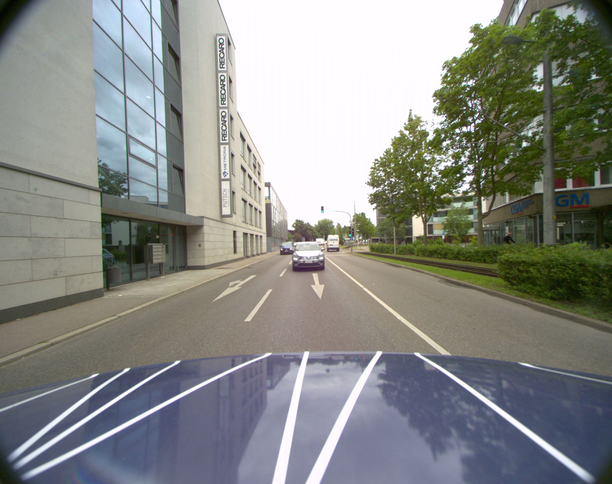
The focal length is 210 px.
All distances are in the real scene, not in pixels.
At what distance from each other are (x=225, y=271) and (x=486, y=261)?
15326 millimetres

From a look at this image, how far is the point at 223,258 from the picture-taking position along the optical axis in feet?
53.7

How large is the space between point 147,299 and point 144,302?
1.09ft

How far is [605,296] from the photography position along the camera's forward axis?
13.4 feet

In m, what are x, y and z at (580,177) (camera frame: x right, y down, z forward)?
(10.32, -2.52, 8.12)

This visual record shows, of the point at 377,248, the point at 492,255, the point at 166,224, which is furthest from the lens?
the point at 377,248

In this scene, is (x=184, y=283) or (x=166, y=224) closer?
(x=184, y=283)

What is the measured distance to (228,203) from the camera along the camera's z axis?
1594cm

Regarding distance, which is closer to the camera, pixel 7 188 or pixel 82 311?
pixel 7 188

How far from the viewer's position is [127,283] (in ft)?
31.9

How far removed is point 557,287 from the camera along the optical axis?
483 centimetres

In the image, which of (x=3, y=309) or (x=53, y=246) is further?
(x=53, y=246)

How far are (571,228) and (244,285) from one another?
20.1 m

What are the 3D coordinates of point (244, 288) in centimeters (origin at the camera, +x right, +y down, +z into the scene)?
(-239, 170, 823)

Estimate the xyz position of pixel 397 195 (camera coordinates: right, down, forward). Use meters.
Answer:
(10.66, -5.79, 25.25)

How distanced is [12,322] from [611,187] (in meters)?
26.8

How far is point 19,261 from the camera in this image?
15.4ft

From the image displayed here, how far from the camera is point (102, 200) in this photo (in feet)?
21.9

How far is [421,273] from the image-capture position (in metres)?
10.8

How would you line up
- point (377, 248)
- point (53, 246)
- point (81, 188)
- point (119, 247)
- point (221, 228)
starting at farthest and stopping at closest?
point (377, 248) > point (221, 228) > point (119, 247) > point (81, 188) > point (53, 246)

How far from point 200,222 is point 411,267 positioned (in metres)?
13.1

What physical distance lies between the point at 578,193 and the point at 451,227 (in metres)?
28.5

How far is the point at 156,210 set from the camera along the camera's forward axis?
9.09 m
